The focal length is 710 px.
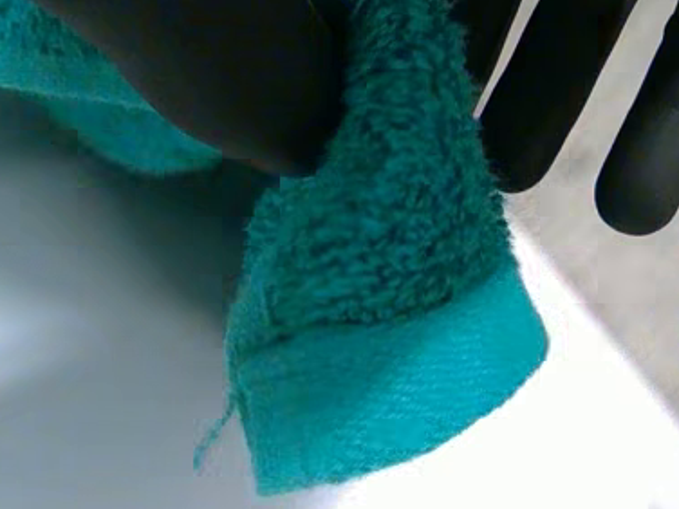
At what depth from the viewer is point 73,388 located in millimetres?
205

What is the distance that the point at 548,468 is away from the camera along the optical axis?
350mm

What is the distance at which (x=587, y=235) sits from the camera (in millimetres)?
553

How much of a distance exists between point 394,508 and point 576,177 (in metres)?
0.37

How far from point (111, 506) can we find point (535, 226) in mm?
449

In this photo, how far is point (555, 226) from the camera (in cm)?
56.5

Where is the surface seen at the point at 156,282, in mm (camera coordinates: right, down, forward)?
(-61, 9, 249)

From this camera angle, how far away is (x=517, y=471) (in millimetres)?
329

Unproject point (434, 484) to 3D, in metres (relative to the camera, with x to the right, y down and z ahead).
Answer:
(0.038, 0.090, 0.281)

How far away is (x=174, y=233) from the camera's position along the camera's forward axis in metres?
0.27

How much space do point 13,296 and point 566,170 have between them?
44.4 cm

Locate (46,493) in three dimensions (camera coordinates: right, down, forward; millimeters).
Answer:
(-70, 57, 182)

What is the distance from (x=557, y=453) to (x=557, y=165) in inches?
10.43

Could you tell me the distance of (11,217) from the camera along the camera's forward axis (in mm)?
227

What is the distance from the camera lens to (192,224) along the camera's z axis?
27.8cm

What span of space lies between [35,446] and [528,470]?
22.8 cm

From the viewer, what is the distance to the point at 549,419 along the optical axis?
0.39 metres

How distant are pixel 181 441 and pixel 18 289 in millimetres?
63
